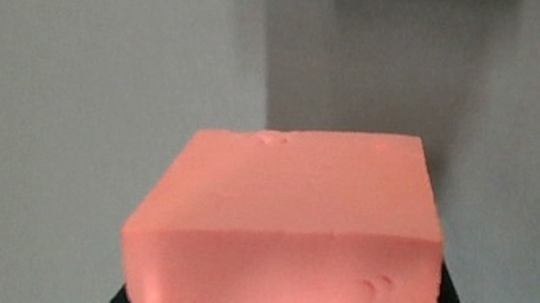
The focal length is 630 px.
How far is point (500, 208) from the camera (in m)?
0.214
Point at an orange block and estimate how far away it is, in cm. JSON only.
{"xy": [282, 253], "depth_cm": 12.1}
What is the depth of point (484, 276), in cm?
21.9
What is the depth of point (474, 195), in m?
0.215
